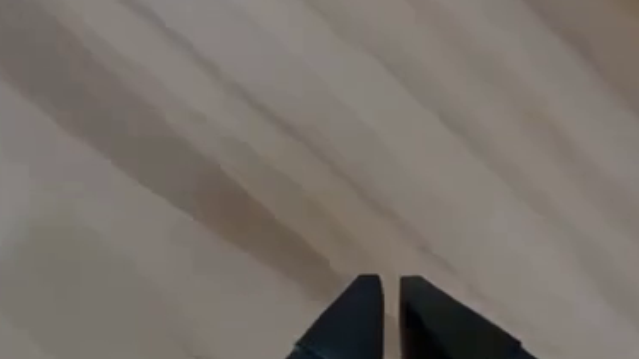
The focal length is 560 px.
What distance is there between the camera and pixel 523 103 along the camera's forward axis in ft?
0.64

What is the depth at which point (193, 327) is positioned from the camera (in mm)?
200

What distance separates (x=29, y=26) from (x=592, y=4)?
0.20 metres

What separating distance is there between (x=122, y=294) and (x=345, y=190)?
88mm

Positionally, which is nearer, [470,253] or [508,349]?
[508,349]

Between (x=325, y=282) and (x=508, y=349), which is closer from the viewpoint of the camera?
(x=508, y=349)

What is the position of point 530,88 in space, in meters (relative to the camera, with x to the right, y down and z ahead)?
(0.074, -0.032, 0.195)

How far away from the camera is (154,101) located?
0.20m

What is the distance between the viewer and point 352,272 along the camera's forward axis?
199 mm

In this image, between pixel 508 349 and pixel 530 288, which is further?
pixel 530 288

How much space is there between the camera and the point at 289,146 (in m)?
0.20

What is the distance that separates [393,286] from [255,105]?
114 millimetres

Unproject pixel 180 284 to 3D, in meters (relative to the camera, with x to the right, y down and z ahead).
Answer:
(-0.050, 0.038, 0.199)

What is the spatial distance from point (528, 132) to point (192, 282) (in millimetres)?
131

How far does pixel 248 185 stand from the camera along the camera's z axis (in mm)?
197

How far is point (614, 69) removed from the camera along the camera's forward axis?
0.20 meters

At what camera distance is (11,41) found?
0.19 m

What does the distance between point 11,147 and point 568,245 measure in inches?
7.90

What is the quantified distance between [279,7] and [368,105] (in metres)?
0.04

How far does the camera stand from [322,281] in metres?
0.20

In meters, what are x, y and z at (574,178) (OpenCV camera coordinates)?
(0.092, 0.000, 0.197)
